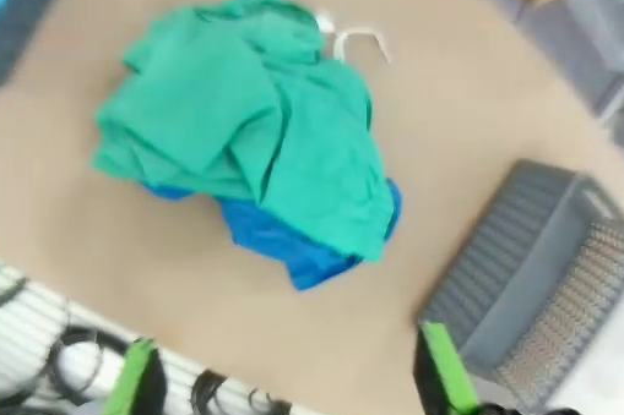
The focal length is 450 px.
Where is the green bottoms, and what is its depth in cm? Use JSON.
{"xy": [253, 140], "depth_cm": 37.8}
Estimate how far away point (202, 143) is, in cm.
36.4
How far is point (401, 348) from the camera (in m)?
0.616
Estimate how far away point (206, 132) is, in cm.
36.0
